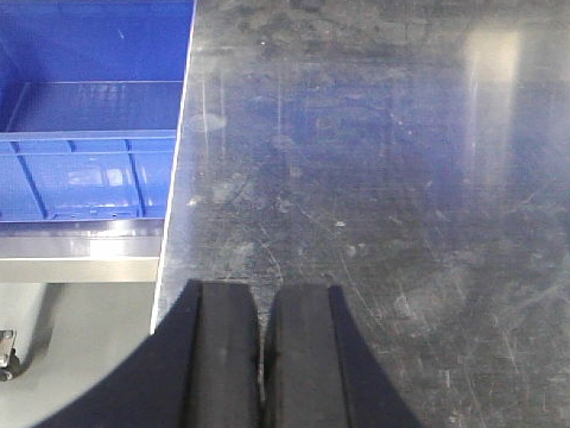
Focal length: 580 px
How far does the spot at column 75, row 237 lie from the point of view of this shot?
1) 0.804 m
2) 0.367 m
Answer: 1)
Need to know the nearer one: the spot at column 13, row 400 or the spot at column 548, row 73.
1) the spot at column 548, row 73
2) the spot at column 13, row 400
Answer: 1)
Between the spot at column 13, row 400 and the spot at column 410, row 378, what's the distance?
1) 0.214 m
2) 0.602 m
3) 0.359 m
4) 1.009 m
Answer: 4)
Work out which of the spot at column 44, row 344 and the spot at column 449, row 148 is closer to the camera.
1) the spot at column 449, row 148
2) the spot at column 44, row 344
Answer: 1)
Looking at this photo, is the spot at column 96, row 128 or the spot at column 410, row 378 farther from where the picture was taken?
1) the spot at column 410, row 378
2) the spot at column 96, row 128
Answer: 2)
